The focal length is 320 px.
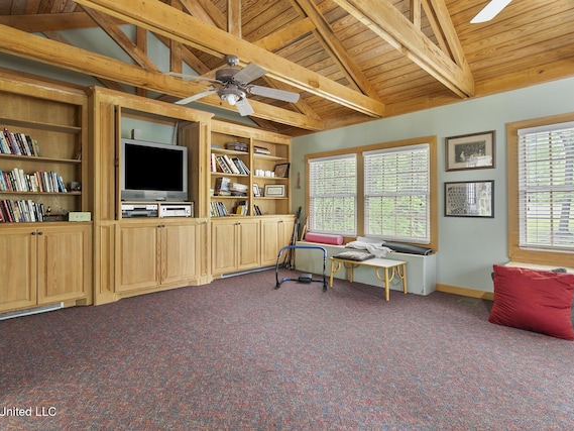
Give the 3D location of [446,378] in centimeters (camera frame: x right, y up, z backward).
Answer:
(107, -109, -214)

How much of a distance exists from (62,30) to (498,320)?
589 centimetres

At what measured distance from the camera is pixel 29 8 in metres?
3.65

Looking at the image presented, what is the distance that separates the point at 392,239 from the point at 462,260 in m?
1.00

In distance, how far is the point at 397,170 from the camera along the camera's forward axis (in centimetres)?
479

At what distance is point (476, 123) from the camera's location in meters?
4.02

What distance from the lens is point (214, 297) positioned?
4.08m

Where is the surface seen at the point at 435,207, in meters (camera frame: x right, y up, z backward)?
(2.04, 0.11, -4.38)

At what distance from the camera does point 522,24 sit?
3349 millimetres

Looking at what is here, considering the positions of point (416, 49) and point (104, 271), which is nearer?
point (416, 49)

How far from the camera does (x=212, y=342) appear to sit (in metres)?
2.71

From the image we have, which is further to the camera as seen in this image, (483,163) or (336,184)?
(336,184)

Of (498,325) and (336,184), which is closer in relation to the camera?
(498,325)

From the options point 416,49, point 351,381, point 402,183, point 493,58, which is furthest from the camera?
point 402,183

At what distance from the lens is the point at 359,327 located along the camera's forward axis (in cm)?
304

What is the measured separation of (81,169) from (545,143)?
5.37m

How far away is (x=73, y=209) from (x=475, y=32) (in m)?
5.24

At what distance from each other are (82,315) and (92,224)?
3.38 feet

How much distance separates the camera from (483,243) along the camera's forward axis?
3959 millimetres

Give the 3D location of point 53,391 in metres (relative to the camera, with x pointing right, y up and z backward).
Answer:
(-1.45, -1.10, -2.02)

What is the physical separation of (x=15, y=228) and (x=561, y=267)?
562 cm

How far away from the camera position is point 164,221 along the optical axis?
4.34 metres

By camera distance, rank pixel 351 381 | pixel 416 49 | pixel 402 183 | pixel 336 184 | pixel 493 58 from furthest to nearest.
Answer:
1. pixel 336 184
2. pixel 402 183
3. pixel 493 58
4. pixel 416 49
5. pixel 351 381
